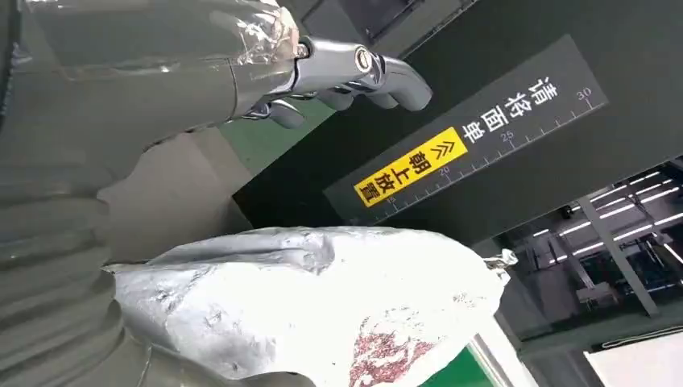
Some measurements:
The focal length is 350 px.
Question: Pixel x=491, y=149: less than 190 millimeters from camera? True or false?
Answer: False.

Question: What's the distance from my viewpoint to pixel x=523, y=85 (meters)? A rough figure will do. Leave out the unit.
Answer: 0.23

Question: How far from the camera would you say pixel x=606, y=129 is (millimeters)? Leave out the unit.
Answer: 223

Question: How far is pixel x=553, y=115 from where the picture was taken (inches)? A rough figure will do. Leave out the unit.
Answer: 9

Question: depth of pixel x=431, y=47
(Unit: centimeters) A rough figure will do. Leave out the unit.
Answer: 25

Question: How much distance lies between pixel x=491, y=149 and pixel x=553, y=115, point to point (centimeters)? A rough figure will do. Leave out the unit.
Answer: 4

